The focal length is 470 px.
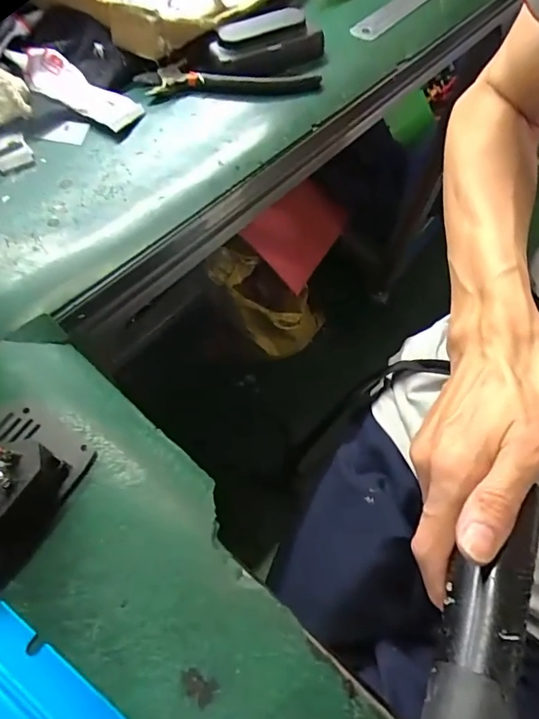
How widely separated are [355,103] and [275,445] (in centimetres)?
79.8

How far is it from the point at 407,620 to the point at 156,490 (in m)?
0.223

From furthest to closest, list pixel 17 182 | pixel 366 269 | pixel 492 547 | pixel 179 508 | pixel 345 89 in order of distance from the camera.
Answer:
pixel 366 269 > pixel 345 89 > pixel 17 182 > pixel 179 508 > pixel 492 547

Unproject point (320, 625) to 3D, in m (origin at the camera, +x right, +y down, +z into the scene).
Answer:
(0.037, 0.193, 0.349)

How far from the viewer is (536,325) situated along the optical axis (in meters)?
0.266

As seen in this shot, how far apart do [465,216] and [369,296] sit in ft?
2.773

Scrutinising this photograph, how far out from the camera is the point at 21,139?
0.336 metres

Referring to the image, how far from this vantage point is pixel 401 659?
329mm

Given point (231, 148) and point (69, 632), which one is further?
point (231, 148)

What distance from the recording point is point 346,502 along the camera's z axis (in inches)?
14.60

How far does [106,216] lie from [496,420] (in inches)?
10.68

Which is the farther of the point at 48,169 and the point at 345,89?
the point at 345,89

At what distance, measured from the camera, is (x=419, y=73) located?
1.502ft

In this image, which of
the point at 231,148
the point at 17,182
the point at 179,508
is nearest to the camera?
the point at 179,508

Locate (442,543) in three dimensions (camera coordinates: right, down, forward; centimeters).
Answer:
(8.7, 9.2, 24.0)

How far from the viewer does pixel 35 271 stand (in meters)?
0.296

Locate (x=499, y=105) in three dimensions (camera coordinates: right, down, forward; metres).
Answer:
(0.160, -0.177, 0.325)

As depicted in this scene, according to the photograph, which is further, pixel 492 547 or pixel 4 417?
pixel 4 417

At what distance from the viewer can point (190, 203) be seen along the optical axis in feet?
1.133

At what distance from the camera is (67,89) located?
1.156 ft

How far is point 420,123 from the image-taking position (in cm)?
96.0

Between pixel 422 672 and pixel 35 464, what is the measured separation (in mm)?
284

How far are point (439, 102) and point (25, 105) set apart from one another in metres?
0.928
